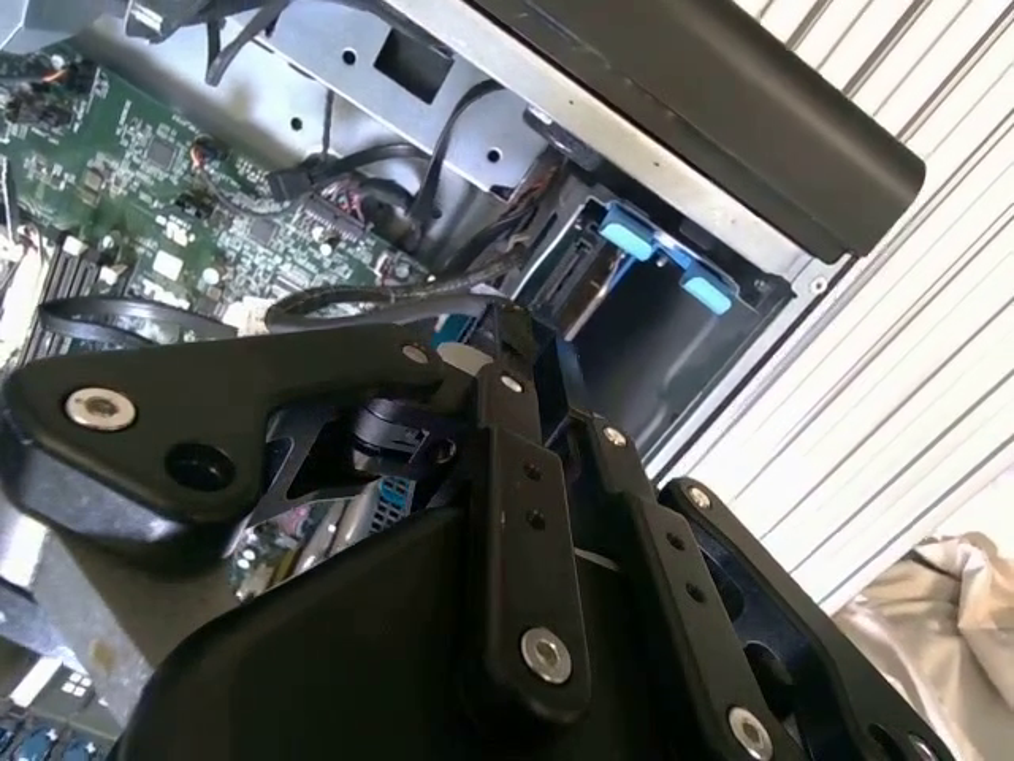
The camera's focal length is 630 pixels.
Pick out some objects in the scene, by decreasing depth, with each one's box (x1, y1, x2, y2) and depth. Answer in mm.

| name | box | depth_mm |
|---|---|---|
| beige cloth | [835, 534, 1014, 761] | 685 |
| black cable | [193, 160, 293, 217] | 314 |
| green circuit board | [0, 48, 423, 315] | 310 |
| black cable | [352, 178, 414, 211] | 308 |
| black cable | [268, 143, 428, 201] | 290 |
| black cable | [439, 208, 532, 274] | 253 |
| black cable | [409, 79, 502, 230] | 251 |
| black cable | [38, 296, 236, 347] | 203 |
| black cable | [206, 19, 222, 71] | 197 |

